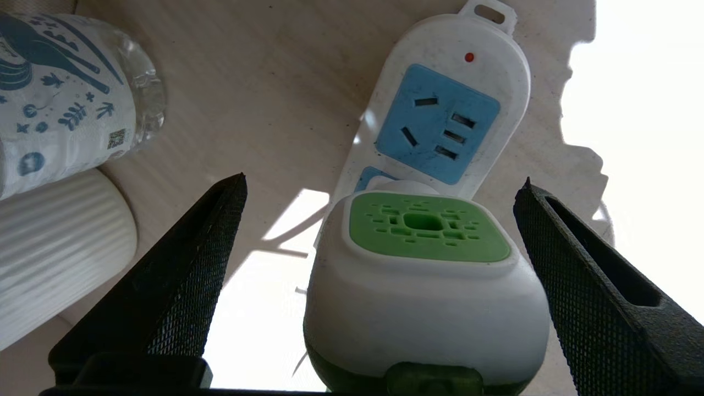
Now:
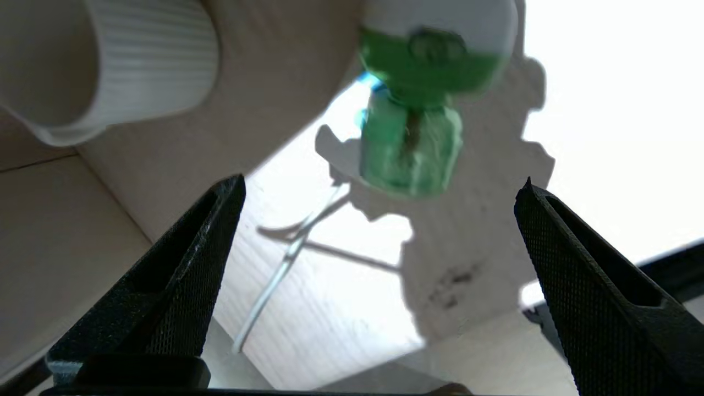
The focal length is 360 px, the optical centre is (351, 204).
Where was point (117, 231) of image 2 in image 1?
hidden
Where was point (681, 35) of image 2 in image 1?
[658, 93]
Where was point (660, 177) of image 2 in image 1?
[674, 266]
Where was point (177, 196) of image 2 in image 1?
hidden
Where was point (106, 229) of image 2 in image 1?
hidden
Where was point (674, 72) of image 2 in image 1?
[660, 140]
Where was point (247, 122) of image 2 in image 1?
hidden
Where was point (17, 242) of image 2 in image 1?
out of view
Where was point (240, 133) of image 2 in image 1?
hidden
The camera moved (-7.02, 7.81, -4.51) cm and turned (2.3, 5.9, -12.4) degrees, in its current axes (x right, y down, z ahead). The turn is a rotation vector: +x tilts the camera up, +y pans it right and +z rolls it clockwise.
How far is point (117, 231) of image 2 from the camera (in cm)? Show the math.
Match in image 1: hidden, so can't triangulate
Depth by eye ~ 31.1 cm
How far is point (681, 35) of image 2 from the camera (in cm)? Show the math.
Match in image 1: (658, 93)
Lens distortion: small
Without the rotation = (658, 93) rotated by (-2.3, -5.9, 12.4) degrees = (610, 175)
Parallax in y = 175 - 35 = 140 px
Pixels from centre = 175 - 204 = -29 px
Depth = (focal length * move down - pixels from centre * move ahead) / parallax = (360 * 7.81 - (-29) * (-4.51)) / 140 = (2811.6 - 130.79) / 140 = 2680.81 / 140 = 19.1 cm
